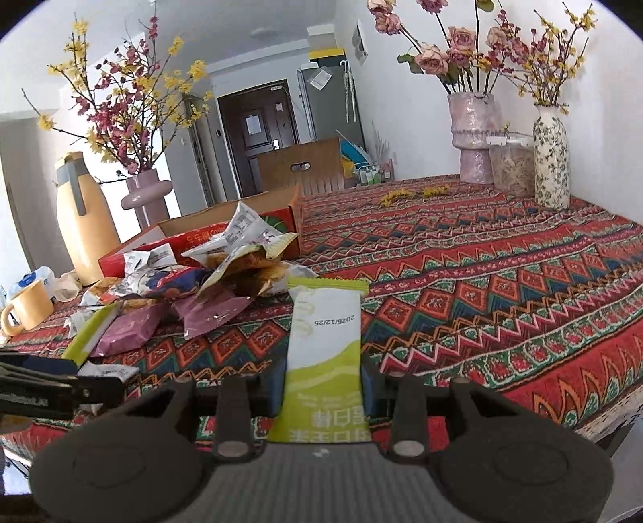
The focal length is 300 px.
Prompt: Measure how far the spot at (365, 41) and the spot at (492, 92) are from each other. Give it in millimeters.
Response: Roughly 1744 mm.

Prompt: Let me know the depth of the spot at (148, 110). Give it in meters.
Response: Roughly 0.561 m.

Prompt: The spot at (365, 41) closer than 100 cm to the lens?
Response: No.

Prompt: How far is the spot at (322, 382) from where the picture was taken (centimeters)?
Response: Roughly 11.0 cm.

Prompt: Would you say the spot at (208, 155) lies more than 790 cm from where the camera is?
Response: No.

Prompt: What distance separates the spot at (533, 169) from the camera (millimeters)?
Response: Roughly 450 mm.

